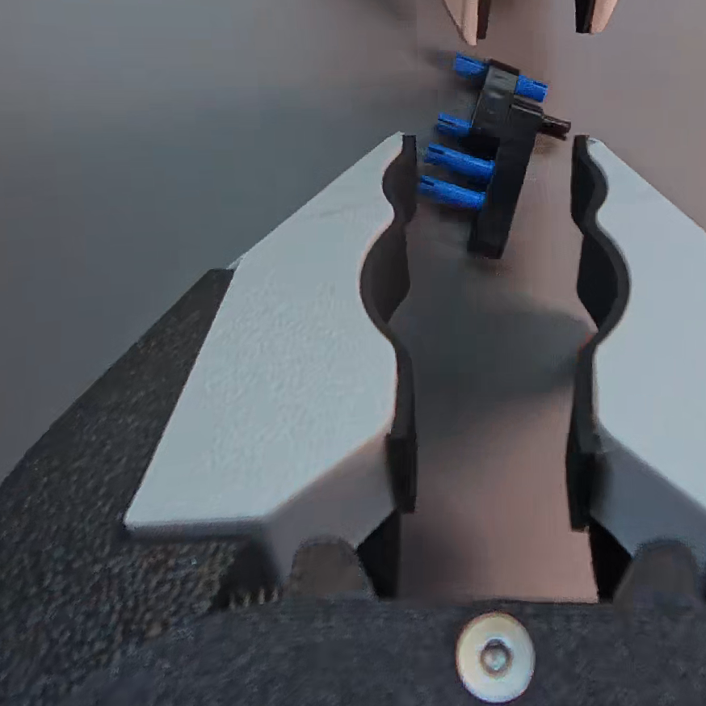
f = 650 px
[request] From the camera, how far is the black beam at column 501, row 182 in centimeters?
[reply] Estimated at 14.4 cm.
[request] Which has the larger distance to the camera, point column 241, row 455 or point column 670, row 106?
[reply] That would be point column 670, row 106.
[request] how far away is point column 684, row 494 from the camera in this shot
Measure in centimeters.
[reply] Looks like 6.4 cm.
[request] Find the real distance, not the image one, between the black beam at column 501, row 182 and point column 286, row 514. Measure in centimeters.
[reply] Roughly 9.9 cm.
